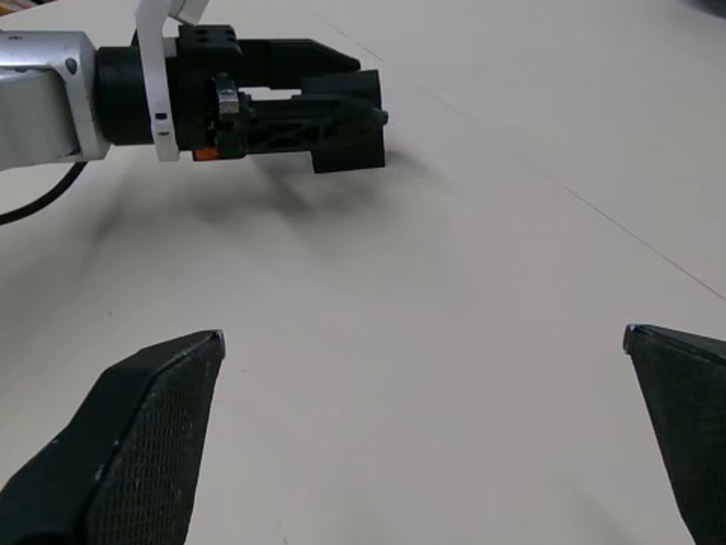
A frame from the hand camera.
The distance from the camera to the spot at pixel [447, 117] is 41.3 cm.
The nearer to the camera, of the spot at pixel [506, 181] and the spot at pixel [381, 310], is the spot at pixel [381, 310].
Comparing the spot at pixel [141, 201] with the spot at pixel [725, 364], the nearer to the camera is the spot at pixel [725, 364].
The distance between the lens and the spot at pixel [58, 192] is 35.2 cm.
The range from the camera to the spot at pixel [145, 184] is 37.6 cm.
